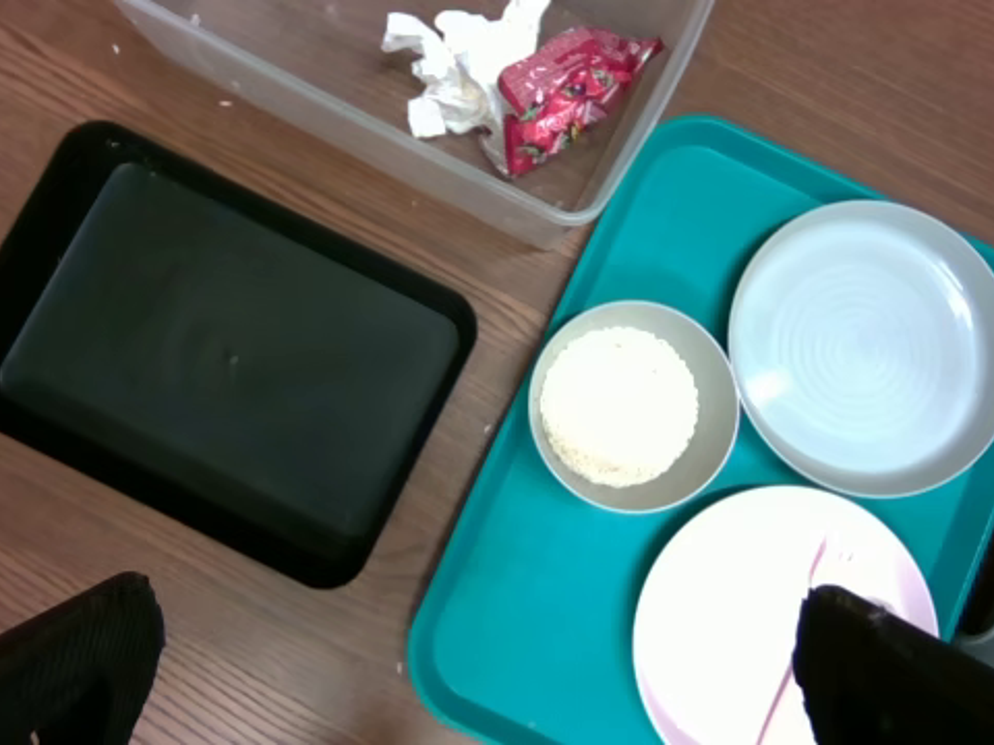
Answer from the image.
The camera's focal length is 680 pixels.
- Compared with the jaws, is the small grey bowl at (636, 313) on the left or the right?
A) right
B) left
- A)
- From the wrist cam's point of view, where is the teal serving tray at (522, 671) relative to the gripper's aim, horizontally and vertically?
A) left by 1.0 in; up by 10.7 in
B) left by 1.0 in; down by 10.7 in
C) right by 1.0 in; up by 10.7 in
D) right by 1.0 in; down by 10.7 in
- D)
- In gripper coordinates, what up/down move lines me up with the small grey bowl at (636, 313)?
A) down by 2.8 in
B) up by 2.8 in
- A)
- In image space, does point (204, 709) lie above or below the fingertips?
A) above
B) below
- B)
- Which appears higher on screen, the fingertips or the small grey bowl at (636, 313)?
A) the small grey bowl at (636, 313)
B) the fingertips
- A)
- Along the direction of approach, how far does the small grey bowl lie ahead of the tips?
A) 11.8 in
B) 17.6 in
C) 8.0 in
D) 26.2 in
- A)
